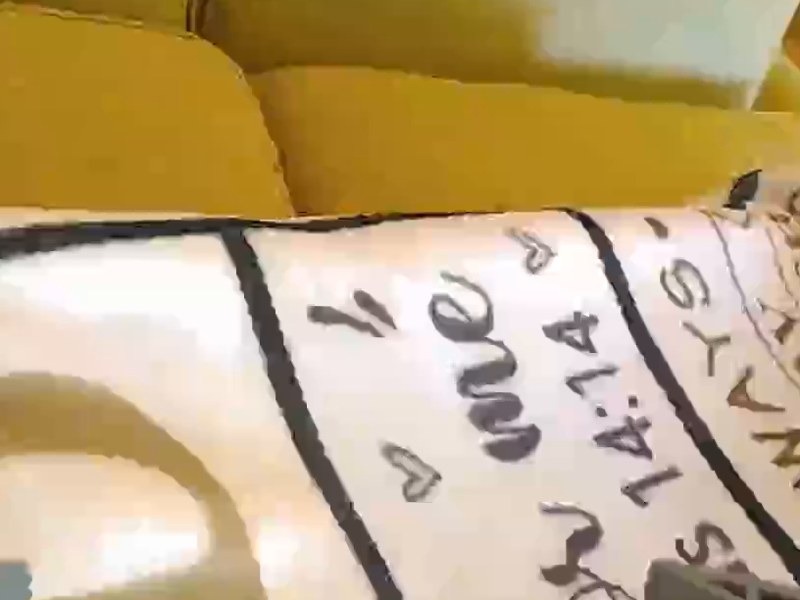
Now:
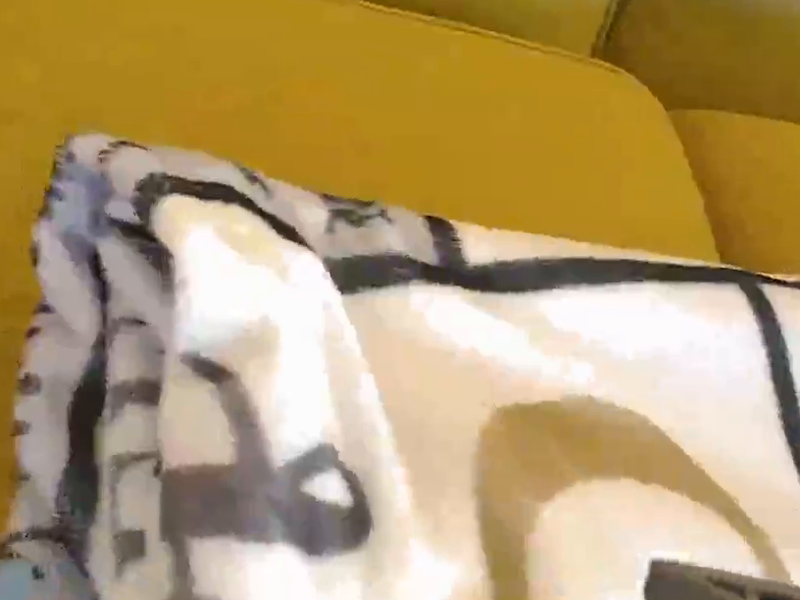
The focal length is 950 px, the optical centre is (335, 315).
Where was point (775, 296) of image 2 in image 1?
[261, 240]
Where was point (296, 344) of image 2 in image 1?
out of view
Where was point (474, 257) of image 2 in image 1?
out of view
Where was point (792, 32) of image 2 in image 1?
out of view
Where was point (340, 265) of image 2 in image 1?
out of view
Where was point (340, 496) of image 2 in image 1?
out of view
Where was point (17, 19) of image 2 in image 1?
out of view
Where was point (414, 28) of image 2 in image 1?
out of view
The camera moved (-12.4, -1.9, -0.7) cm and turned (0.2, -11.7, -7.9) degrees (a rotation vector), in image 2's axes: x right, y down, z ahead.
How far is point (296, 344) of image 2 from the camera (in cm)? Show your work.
In image 1: out of view, so can't triangulate
Estimated depth ~ 24.7 cm
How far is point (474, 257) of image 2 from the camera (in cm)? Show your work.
In image 1: out of view, so can't triangulate
Estimated depth ~ 34.1 cm
